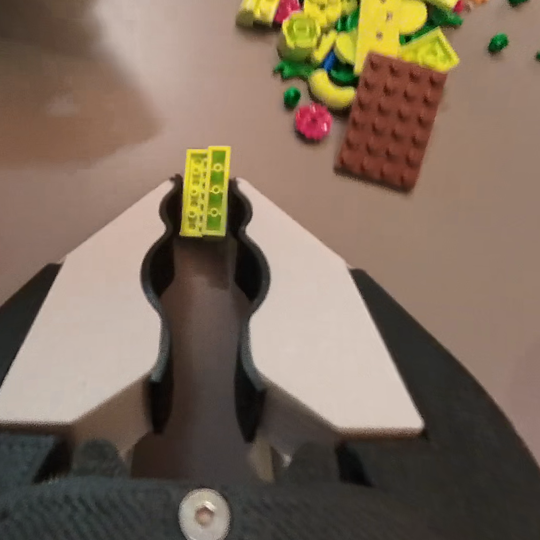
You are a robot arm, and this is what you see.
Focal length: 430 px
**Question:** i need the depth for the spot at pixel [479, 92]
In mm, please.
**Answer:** 196 mm

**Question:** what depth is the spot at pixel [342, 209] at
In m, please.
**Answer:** 0.172 m

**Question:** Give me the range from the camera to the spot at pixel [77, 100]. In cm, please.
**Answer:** 15.6 cm

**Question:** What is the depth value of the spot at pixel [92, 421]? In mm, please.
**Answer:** 64 mm

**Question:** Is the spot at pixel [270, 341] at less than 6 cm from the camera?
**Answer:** no

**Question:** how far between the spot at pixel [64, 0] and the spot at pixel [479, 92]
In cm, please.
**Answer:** 18.5 cm

